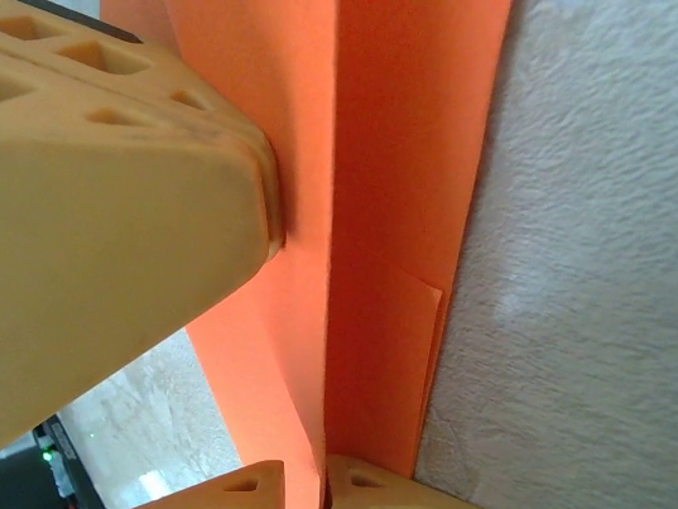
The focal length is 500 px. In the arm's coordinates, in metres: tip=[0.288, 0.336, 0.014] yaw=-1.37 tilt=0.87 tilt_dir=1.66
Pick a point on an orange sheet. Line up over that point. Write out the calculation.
Orange sheet: pixel (366, 94)
Spot straight below the gripper: (311, 477)
Gap right in the picture ≈ 0.015 m
Gap up in the picture ≈ 0.067 m
Picture right, in the arm's axes = (cos(yaw), sin(yaw)) = (cos(-1.37), sin(-1.37)) = (0.199, -0.980)
Picture up, in the arm's axes = (-sin(yaw), cos(yaw)) = (0.980, 0.199)
Move = gap right × picture right + gap up × picture up = 0.015 × (0.199, -0.980) + 0.067 × (0.980, 0.199) = (0.069, -0.001) m
Goal = tip + move = (0.288, 0.336) + (0.069, -0.001) = (0.357, 0.335) m
Distance to move = √(0.069² + (-0.001)²) = 0.069 m
Lined up already (within 0.02 m)? 0.069 ≥ 0.02, so no
